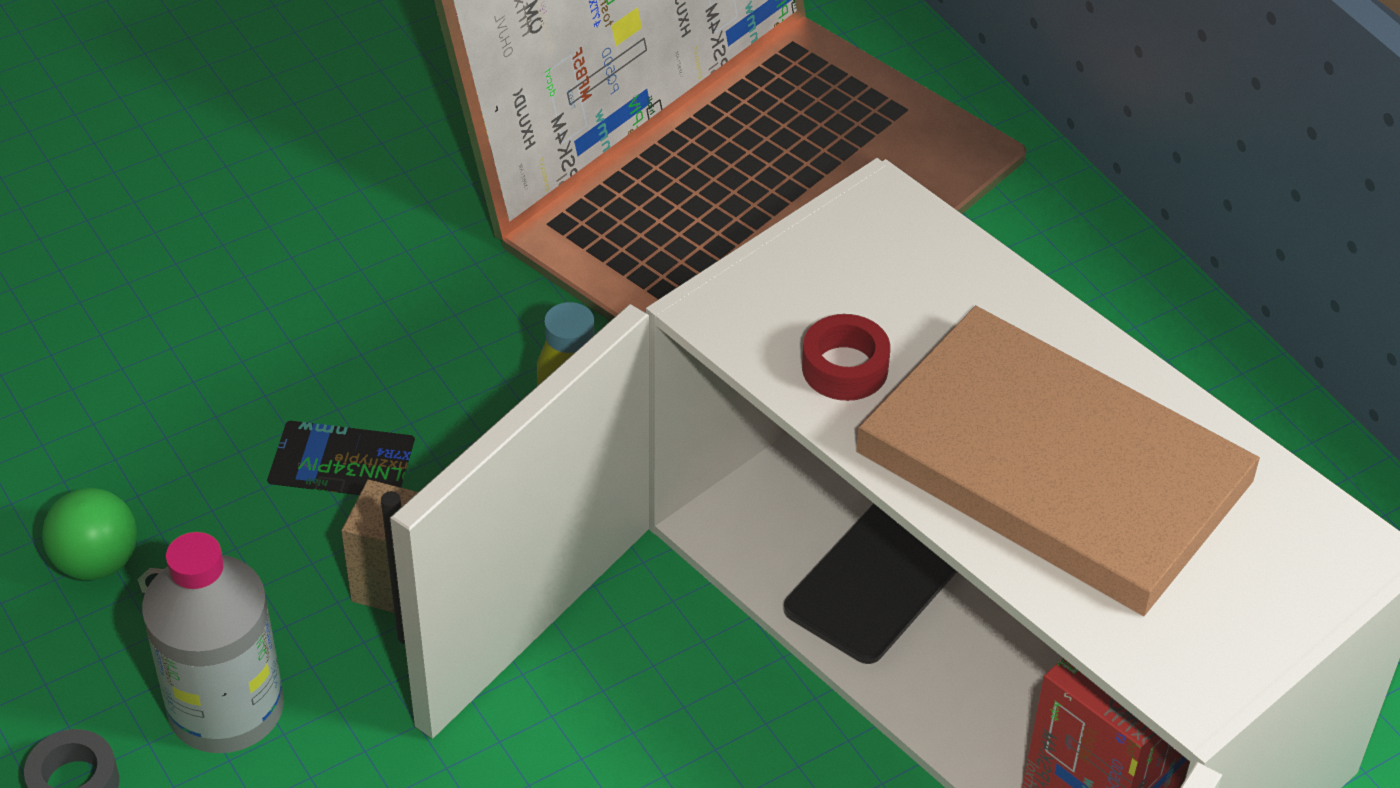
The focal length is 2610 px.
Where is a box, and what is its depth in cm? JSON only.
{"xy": [1058, 458], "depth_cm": 140.0}
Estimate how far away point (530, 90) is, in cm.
177.0
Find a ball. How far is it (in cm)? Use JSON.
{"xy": [89, 534], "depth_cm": 157.6}
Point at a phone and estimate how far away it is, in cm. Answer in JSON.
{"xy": [868, 587], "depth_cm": 160.0}
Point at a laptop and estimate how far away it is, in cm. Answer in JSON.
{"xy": [683, 132], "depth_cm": 187.4}
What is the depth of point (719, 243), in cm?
180.0
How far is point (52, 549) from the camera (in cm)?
158.3
